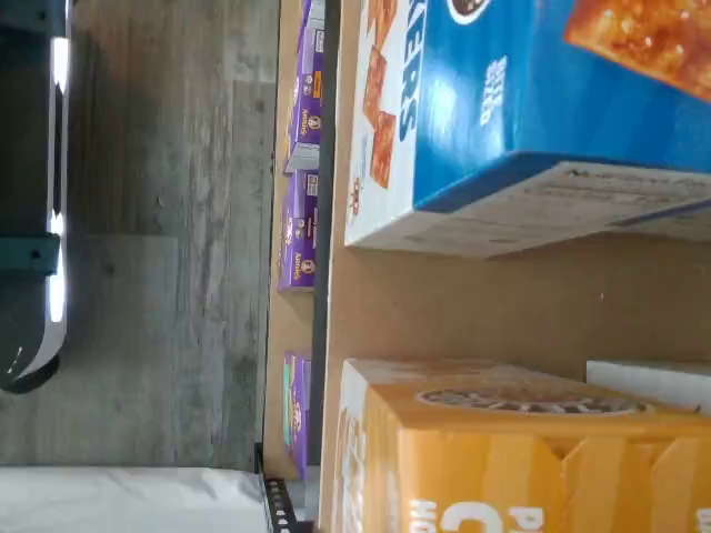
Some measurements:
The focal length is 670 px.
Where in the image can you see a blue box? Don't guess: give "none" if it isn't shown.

(534, 101)

